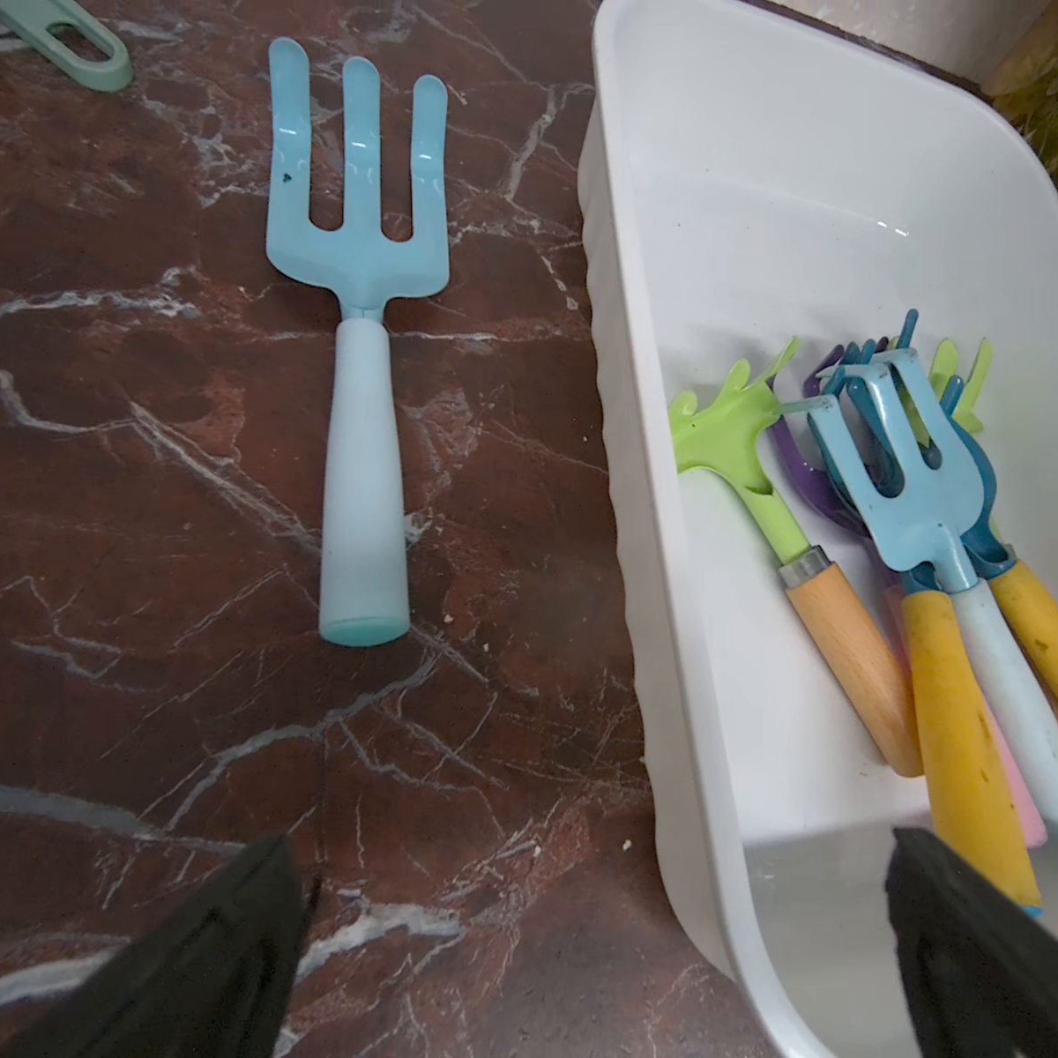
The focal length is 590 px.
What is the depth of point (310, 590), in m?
0.188
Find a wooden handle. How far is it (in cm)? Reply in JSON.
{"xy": [845, 633], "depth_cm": 22.8}
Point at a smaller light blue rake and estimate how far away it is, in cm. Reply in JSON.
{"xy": [351, 258], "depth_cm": 22.0}
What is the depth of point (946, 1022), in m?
0.080
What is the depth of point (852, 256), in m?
0.334
